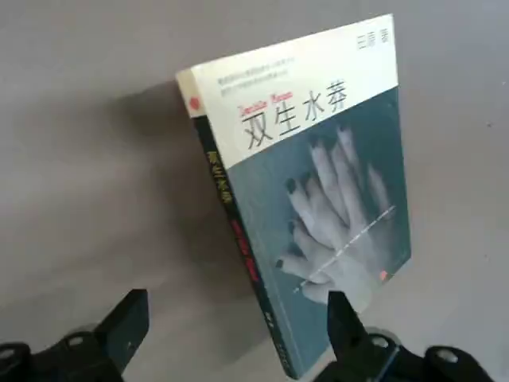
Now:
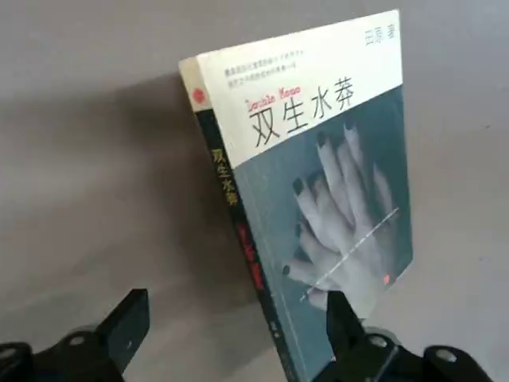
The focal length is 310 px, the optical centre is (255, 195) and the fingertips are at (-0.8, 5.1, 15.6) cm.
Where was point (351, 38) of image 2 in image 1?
[343, 44]
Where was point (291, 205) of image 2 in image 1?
[284, 203]
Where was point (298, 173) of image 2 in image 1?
[291, 172]
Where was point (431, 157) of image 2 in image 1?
[430, 156]
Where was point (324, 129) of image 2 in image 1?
[317, 131]
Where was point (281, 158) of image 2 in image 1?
[273, 159]
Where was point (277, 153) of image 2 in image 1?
[270, 155]
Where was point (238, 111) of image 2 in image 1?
[231, 116]
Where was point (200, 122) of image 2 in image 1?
[196, 127]
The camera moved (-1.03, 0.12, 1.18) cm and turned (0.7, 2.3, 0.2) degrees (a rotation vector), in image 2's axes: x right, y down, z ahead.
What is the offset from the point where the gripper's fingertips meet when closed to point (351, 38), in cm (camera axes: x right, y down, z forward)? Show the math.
In image 1: (343, 44)
Lens distortion: small
With the camera's turn undone = (343, 44) rotated by (-0.7, -2.3, -0.2) degrees = (329, 50)
Disparity in x = 329 - 351 = -22 px
Pixels from centre = 329 - 255 = 74 px
Depth = (focal length · move right - pixels from centre · move ahead) / disparity = (310 · (-1.03) - 74 · 1.18) / (-22) = (-319.3 - 87.32) / (-22) = -406.62 / (-22) = 18.5 cm
Right of the camera = (x - centre x) · depth / focal length = (351 - 255) · 18.5 / 310 = 5.7 cm
Down from the camera = (y - centre y) · depth / focal length = (38 - 195) · 18.5 / 310 = -9.4 cm
Offset = (right, down, depth) - fingertips = (5.7, -9.4, 18.5) - (-0.8, 5.1, 15.6) = (6.5, -14.5, 2.9) cm
Would the fingertips close on that exact spot? no
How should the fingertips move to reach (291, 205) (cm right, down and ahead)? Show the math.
In image 1: (284, 203)
Lens distortion: small
With the camera's turn undone = (284, 203) rotated by (-0.7, -2.3, -0.2) degrees = (272, 207)
Disparity in x = 272 - 291 = -19 px
Pixels from centre = 272 - 255 = 17 px
Depth = (focal length · move right - pixels from centre · move ahead) / disparity = (310 · (-1.03) - 17 · 1.18) / (-19) = (-319.3 - 20.06) / (-19) = -339.36 / (-19) = 17.9 cm
Right of the camera = (x - centre x) · depth / focal length = (291 - 255) · 17.9 / 310 = 2.1 cm
Down from the camera = (y - centre y) · depth / focal length = (205 - 195) · 17.9 / 310 = 0.6 cm
Offset = (right, down, depth) - fingertips = (2.1, 0.6, 17.9) - (-0.8, 5.1, 15.6) = (2.9, -4.5, 2.3) cm
Would the fingertips close on that exact spot? no
